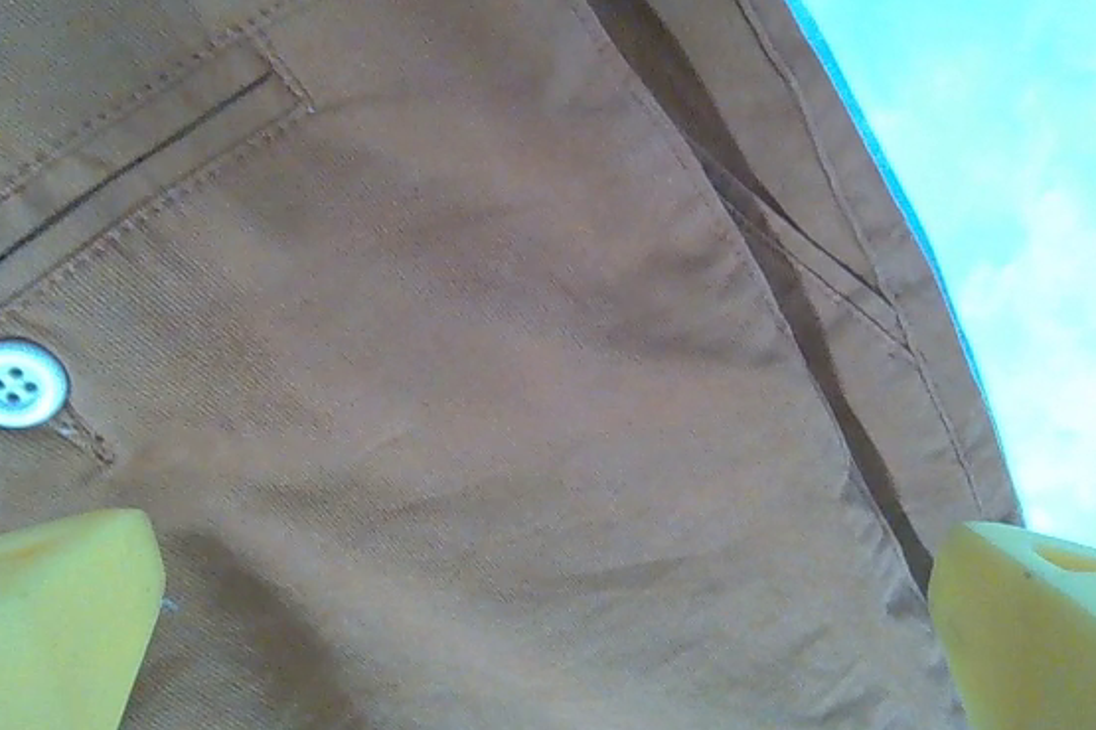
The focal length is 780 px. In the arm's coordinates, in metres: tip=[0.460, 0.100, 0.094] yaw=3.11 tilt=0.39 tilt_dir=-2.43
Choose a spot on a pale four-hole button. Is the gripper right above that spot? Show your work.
Pale four-hole button: pixel (12, 383)
Going straight down, the gripper lands at: (442, 365)
Offset right in the picture ≈ -0.081 m
Offset up in the picture ≈ 0.003 m
Picture right, in the arm's axes = (cos(yaw), sin(yaw)) = (cos(3.11), sin(3.11)) = (-1.000, 0.032)
Picture up, in the arm's axes = (-sin(yaw), cos(yaw)) = (-0.032, -1.000)
Move = offset right × picture right + offset up × picture up = -0.081 × (-1.000, 0.032) + 0.003 × (-0.032, -1.000) = (0.081, -0.006) m
Goal = tip + move = (0.460, 0.100) + (0.081, -0.006) = (0.541, 0.094) m
Distance to move = √(0.081² + (-0.006)²) = 0.081 m
Lined up (within 0.02 m)? 0.081 ≥ 0.02, so no
